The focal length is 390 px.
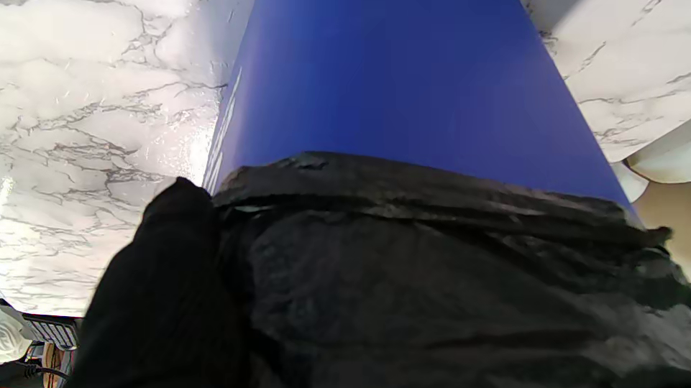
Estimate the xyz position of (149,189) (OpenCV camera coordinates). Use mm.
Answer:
(-212, -5, 408)

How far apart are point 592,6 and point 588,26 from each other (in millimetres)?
15

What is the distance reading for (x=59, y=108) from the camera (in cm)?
30.2

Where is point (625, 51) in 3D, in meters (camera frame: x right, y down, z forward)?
(0.194, -0.099, 0.301)

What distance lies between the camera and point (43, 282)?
2.073ft

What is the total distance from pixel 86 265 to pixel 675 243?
0.795 metres

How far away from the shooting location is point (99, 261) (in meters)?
0.561

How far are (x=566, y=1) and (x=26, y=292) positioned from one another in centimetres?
88.6

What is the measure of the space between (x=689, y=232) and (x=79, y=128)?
652 millimetres

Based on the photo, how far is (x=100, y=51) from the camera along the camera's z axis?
0.263 m

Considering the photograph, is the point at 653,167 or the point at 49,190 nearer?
the point at 49,190

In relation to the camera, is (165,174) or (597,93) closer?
(597,93)

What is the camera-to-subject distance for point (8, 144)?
0.333m

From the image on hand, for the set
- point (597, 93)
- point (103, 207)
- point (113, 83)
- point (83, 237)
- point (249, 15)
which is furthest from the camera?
point (83, 237)

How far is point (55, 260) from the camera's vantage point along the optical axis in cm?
55.0

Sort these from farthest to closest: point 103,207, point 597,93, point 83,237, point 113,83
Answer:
point 83,237 → point 103,207 → point 597,93 → point 113,83

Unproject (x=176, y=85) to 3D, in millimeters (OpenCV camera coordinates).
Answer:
(-129, -82, 293)

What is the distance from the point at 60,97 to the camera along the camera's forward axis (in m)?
0.293

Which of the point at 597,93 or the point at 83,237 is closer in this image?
the point at 597,93

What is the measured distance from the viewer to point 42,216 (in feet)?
1.450

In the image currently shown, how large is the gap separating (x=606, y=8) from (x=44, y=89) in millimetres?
396

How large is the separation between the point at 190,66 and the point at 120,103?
0.074 metres

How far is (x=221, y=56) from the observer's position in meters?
0.275
